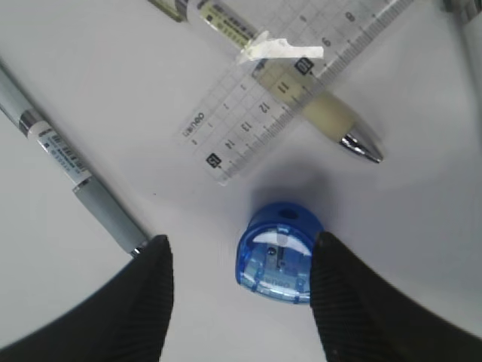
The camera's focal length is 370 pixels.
Vertically, in the gripper's view, how far is the translucent blue pencil sharpener from the jaws' center line?
1.7cm down

How much more must the gripper move forward for its fingers to be level with the translucent blue pencil sharpener?
2.0cm

Robot, how far forward along the approach axis is the whitish ruler from your fingertips?
3.3cm

What vertical offset, in the gripper frame, lies between the whitish ruler and the gripper's approach axis?
3.3cm up

Where is the translucent blue pencil sharpener left-right relative to the gripper fingers, and how far?
1.5cm right

To grab the silver pen located at (x=91, y=192), do I steer left or right?
left

